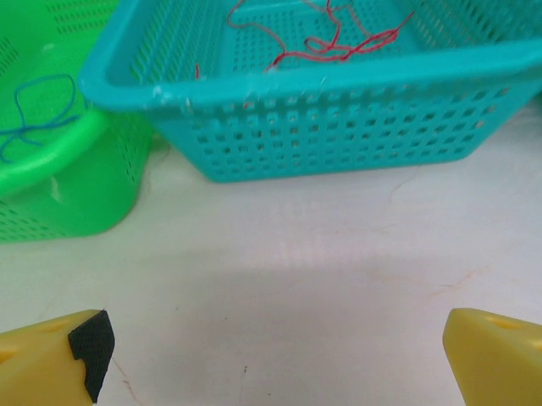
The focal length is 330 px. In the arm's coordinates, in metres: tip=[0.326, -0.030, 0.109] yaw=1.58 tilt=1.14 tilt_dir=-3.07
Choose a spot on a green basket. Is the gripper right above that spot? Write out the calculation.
Green basket: pixel (70, 185)
Going straight down, the gripper lands at: (300, 389)
Offset right in the image ≈ -0.113 m
Offset up in the image ≈ 0.087 m
Image right, in the arm's axes = (cos(yaw), sin(yaw)) = (cos(1.58), sin(1.58)) = (-0.009, 1.000)
Image up, in the arm's axes = (-sin(yaw), cos(yaw)) = (-1.000, -0.009)
Move = offset right * image right + offset up * image up = -0.113 * (-0.009, 1.000) + 0.087 * (-1.000, -0.009) = (-0.086, -0.114) m
Goal = tip + move = (0.326, -0.030) + (-0.086, -0.114) = (0.240, -0.144) m
Length of the move = sqrt((-0.086)^2 + (-0.114)^2) = 0.143 m
Lined up (within 0.02 m)? 0.143 >= 0.02, so no
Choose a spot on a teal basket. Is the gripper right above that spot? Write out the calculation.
Teal basket: pixel (420, 101)
Going straight down, the gripper lands at: (300, 389)
Offset right in the image ≈ 0.072 m
Offset up in the image ≈ 0.111 m
Image right, in the arm's axes = (cos(yaw), sin(yaw)) = (cos(1.58), sin(1.58)) = (-0.009, 1.000)
Image up, in the arm's axes = (-sin(yaw), cos(yaw)) = (-1.000, -0.009)
Move = offset right * image right + offset up * image up = 0.072 * (-0.009, 1.000) + 0.111 * (-1.000, -0.009) = (-0.112, 0.071) m
Goal = tip + move = (0.326, -0.030) + (-0.112, 0.071) = (0.214, 0.041) m
Length of the move = sqrt((-0.112)^2 + 0.071^2) = 0.133 m
Lined up (within 0.02 m)? 0.133 >= 0.02, so no
